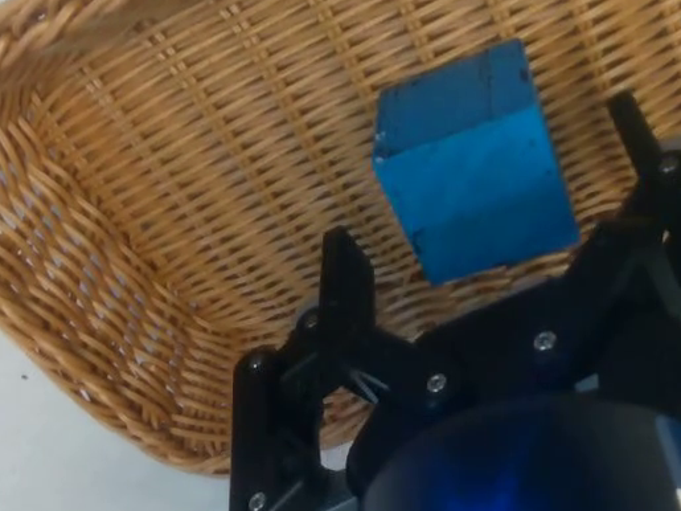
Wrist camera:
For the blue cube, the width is 4.9 cm.
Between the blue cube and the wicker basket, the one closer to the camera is the blue cube.
